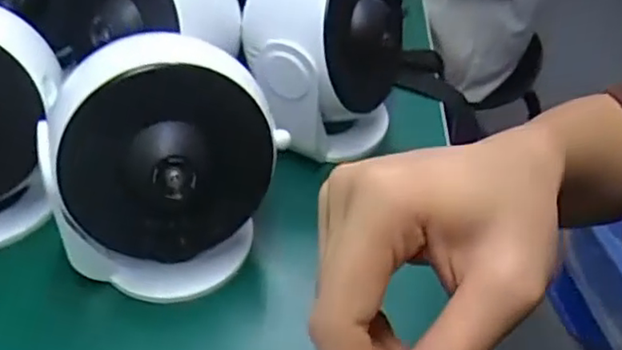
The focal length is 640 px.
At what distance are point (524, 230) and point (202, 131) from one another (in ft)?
0.52

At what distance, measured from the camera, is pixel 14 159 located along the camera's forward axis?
0.33 metres

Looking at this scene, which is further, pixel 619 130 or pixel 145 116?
pixel 619 130

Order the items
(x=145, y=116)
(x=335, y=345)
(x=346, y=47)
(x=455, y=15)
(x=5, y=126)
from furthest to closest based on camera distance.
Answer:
1. (x=455, y=15)
2. (x=346, y=47)
3. (x=5, y=126)
4. (x=145, y=116)
5. (x=335, y=345)

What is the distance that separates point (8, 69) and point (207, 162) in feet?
0.36

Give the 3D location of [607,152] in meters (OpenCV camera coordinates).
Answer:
(0.150, -0.012, 0.324)

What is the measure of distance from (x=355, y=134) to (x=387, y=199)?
25.4 centimetres

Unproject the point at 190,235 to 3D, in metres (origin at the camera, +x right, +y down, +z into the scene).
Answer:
(-0.058, 0.029, 0.308)

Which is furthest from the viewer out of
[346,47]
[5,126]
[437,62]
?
[437,62]

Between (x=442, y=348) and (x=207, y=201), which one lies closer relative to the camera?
(x=442, y=348)

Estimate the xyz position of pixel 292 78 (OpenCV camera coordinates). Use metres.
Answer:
(-0.010, -0.055, 0.356)

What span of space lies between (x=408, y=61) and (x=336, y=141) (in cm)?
10.8

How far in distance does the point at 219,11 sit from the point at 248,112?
119 mm

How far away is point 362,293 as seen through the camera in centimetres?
17.0

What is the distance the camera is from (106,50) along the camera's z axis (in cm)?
29.8

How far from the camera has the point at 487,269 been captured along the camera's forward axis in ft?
0.57

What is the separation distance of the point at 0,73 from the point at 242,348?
7.55 inches

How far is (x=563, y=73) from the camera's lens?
4.582ft

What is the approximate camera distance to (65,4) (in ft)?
1.30

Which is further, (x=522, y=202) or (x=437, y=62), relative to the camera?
(x=437, y=62)

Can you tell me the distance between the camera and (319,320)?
173 millimetres

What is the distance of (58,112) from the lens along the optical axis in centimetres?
29.3

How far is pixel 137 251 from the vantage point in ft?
1.00
